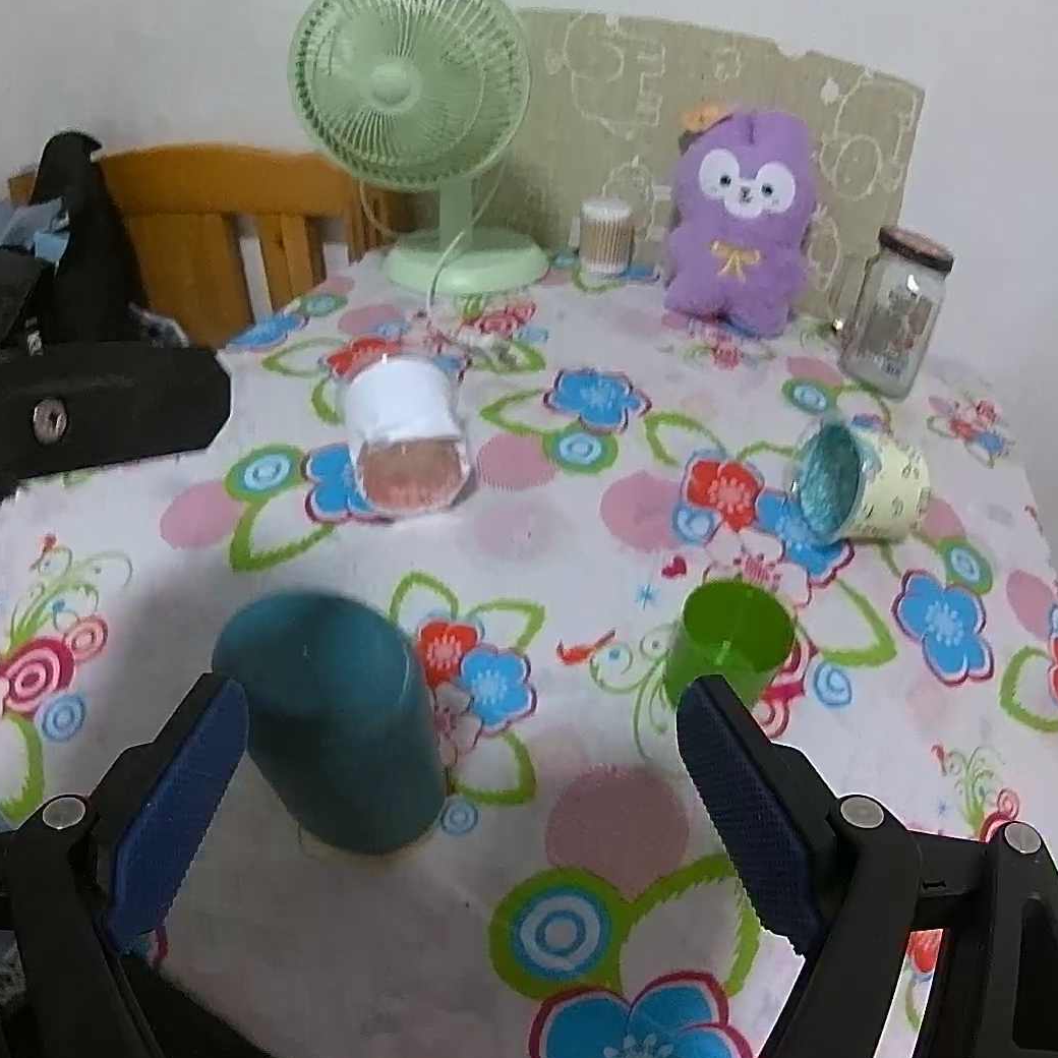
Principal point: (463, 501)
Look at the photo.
> so where's the green fan relative to the camera? x, y, z please, in inches, axes x right, y down, z forward.
(-1.5, -13.7, 15.9)
> In inches, what is the displacement from the camera's optical center to the purple plush? Use the axes x right, y down, z forward.
(10.1, -11.8, 18.3)
